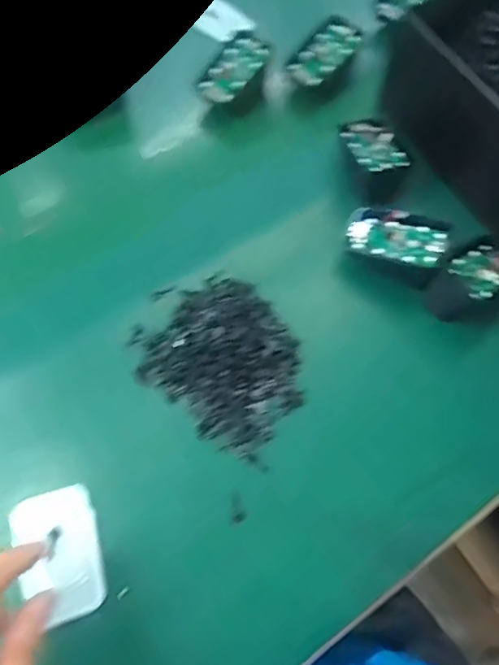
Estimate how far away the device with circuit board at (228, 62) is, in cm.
44.0
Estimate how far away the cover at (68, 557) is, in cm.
29.2
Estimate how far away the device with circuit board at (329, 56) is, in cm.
45.0
